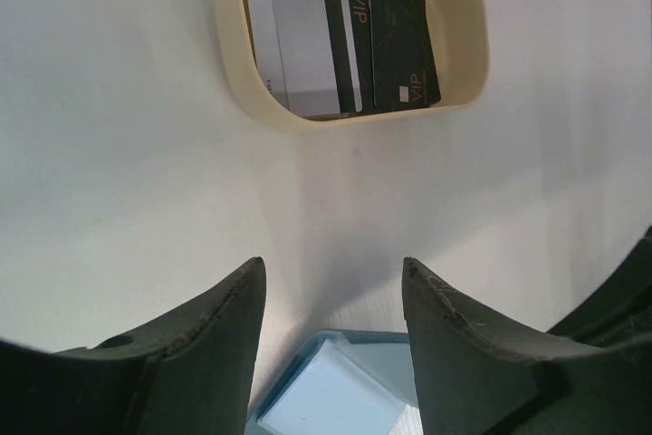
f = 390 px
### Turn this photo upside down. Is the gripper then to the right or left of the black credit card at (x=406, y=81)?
right

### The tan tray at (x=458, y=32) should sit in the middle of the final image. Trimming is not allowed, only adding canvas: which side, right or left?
right

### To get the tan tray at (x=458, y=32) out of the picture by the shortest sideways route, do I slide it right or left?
right

